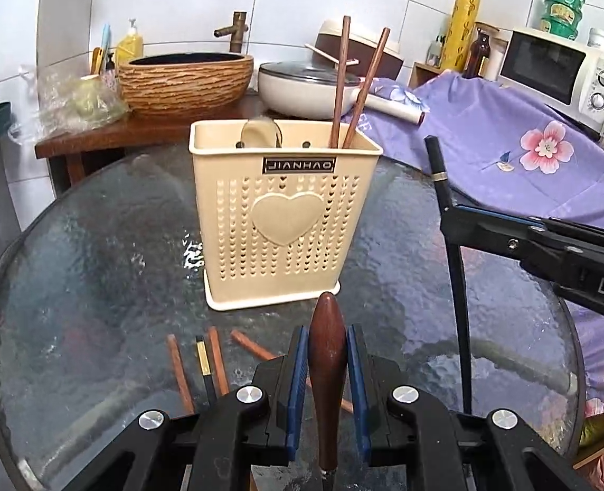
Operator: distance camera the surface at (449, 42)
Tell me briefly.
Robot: The surface at (449, 42) appears at a camera distance of 0.984 m.
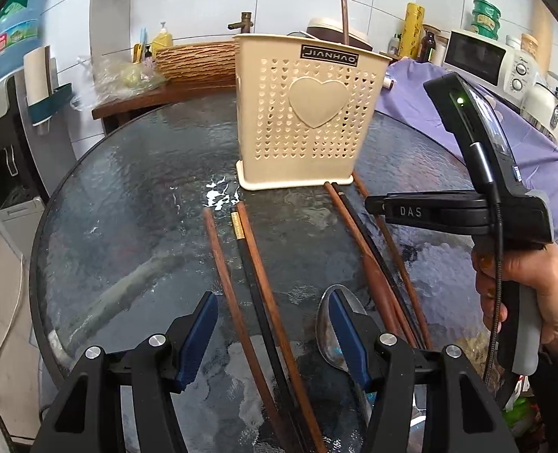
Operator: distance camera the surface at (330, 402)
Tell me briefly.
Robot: The surface at (330, 402) appears at a camera distance of 0.110 m.
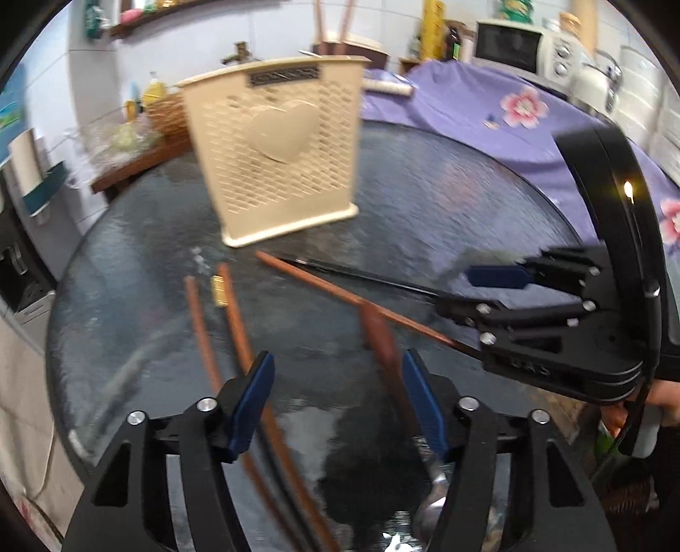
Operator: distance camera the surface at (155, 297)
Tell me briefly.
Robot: The surface at (155, 297) appears at a camera distance of 0.189 m.
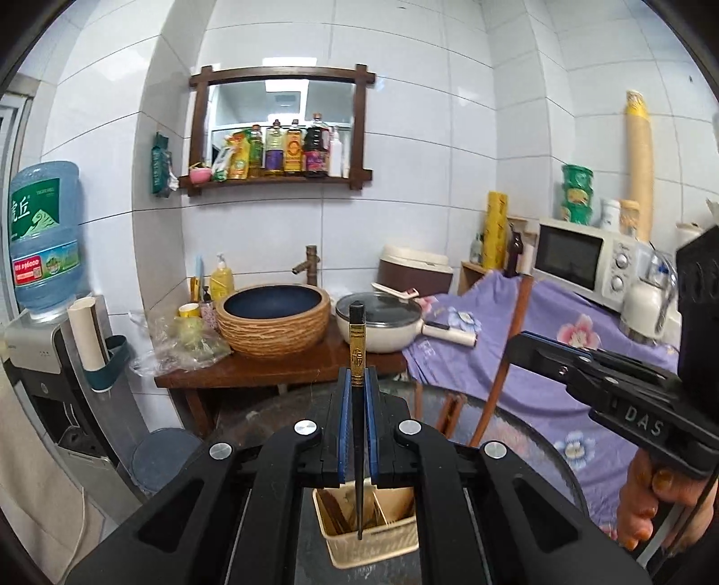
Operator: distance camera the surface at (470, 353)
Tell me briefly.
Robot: The surface at (470, 353) appears at a camera distance of 0.801 m.
